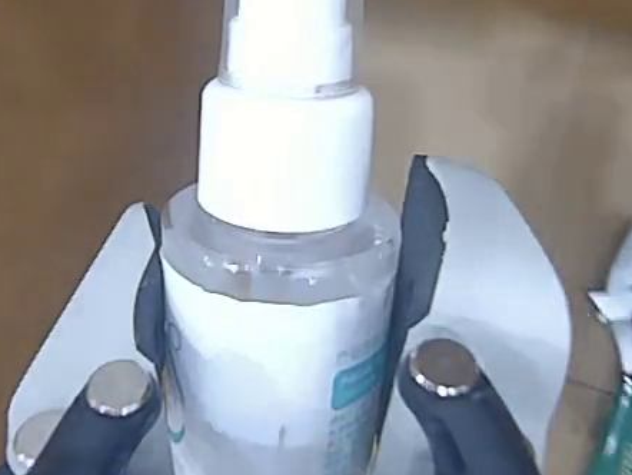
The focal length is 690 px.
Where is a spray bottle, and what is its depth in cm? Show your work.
Position in the image: (278, 255)
Opposite edges: (165, 273), (393, 273)
Apparent size = 393 - 165 = 228 px
True size ≈ 3.6 cm
Distance from the camera = focal length * true size / apparent size = 690 * 3.6 / 228 = 10.9 cm
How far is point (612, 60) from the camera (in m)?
0.198
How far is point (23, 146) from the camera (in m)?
0.171
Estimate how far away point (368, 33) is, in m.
0.231
